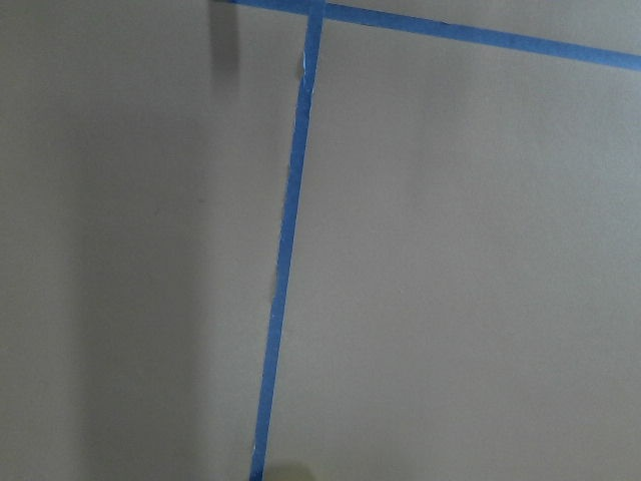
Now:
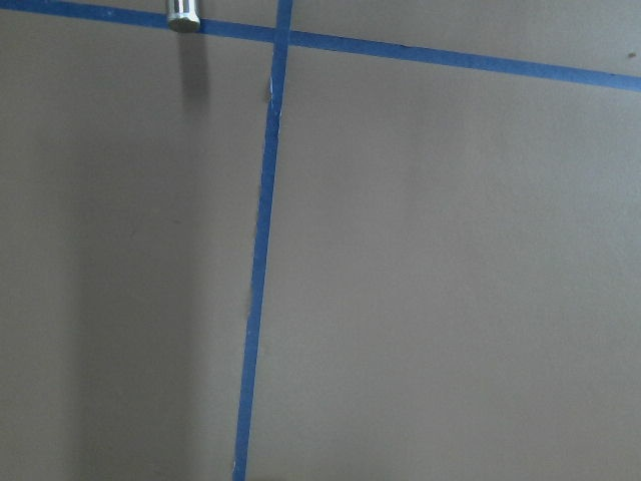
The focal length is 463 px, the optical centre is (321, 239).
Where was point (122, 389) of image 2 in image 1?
[143, 369]
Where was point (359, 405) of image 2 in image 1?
[381, 392]
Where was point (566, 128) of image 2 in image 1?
[607, 115]
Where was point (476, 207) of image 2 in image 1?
[510, 195]
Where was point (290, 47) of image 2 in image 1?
[326, 21]
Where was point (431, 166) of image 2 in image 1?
[466, 151]
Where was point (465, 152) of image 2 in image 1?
[502, 137]
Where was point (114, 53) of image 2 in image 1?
[141, 21]
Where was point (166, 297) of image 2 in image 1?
[190, 277]
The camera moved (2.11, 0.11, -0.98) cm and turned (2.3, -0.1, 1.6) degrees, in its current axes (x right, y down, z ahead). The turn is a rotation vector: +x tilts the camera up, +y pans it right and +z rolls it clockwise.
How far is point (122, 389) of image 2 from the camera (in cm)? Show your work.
In image 1: (143, 369)
Lens distortion: small
Without the rotation = (143, 369) rotated by (-2.3, 0.1, -1.6) degrees = (146, 394)
Shift in x = 146 - 122 = 24 px
Pixels from centre = 146 - 321 = -175 px
Depth = (focal length * move right - pixels from centre * move ahead) / shift = (463 * 2.11 - (-175) * (-0.98)) / 24 = (976.93 - 171.5) / 24 = 805.43 / 24 = 33.6 cm
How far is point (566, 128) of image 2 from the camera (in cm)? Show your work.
In image 1: (607, 115)
Lens distortion: small
Without the rotation = (607, 115) rotated by (-2.3, 0.1, -1.6) degrees = (602, 127)
Shift in x = 602 - 566 = 36 px
Pixels from centre = 602 - 321 = 281 px
Depth = (focal length * move right - pixels from centre * move ahead) / shift = (463 * 2.11 - 281 * (-0.98)) / 36 = (976.93 - (-275.38)) / 36 = 1252.31 / 36 = 34.8 cm
